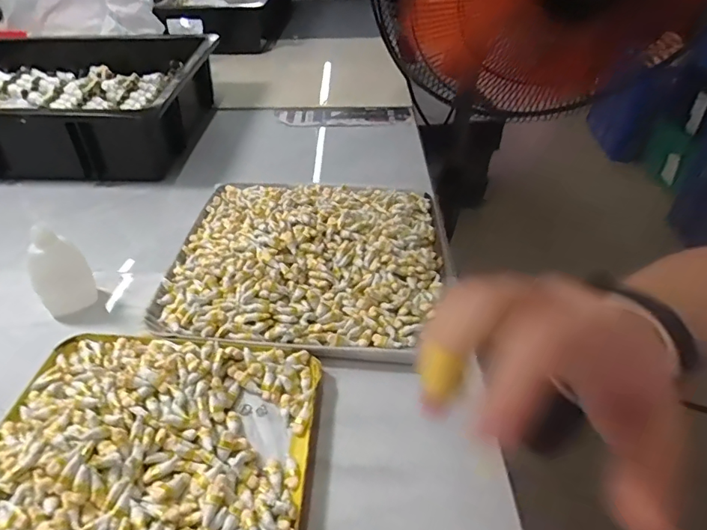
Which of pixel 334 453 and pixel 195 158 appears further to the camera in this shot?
pixel 195 158

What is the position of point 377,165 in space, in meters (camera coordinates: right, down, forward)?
(0.031, -0.134, 0.653)

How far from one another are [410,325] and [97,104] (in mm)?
532

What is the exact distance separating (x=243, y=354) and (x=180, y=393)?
0.169 feet

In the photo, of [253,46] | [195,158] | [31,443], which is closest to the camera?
[31,443]

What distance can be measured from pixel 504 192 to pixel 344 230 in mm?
1947

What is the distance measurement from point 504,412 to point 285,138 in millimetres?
580

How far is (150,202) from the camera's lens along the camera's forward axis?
1.691 feet

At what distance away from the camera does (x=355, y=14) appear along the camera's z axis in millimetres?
1315

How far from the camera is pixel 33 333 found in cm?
36.6

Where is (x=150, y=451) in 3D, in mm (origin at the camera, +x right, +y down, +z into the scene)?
(-123, 113, 276)

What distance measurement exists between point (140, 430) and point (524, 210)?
2.184 meters

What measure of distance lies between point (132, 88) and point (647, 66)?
1788mm

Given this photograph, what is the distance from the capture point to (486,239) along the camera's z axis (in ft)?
7.440

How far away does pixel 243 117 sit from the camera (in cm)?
70.6

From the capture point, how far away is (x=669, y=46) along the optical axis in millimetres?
1665

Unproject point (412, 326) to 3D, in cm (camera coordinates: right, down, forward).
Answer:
(4.3, 4.6, 36.7)

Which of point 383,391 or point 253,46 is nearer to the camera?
point 383,391

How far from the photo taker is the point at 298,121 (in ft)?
2.254

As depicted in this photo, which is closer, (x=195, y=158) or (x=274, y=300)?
(x=274, y=300)

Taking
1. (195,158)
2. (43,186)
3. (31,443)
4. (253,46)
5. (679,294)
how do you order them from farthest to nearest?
(253,46) → (195,158) → (43,186) → (679,294) → (31,443)

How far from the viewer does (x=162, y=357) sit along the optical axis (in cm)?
32.3

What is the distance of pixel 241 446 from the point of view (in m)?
0.291
